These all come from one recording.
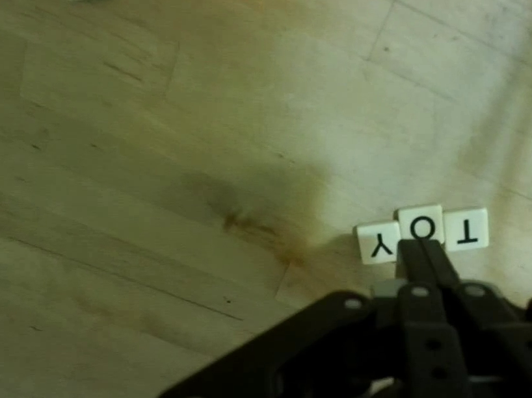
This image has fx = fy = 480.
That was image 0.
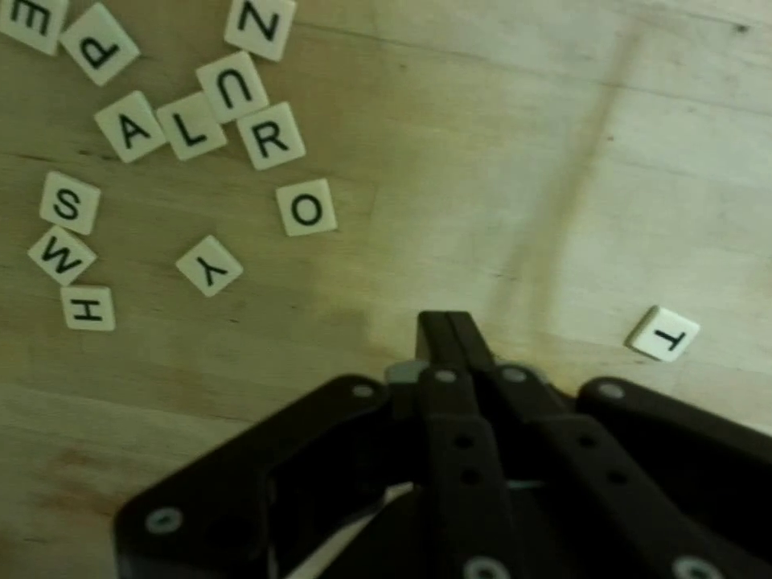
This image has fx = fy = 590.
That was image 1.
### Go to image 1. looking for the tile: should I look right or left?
left

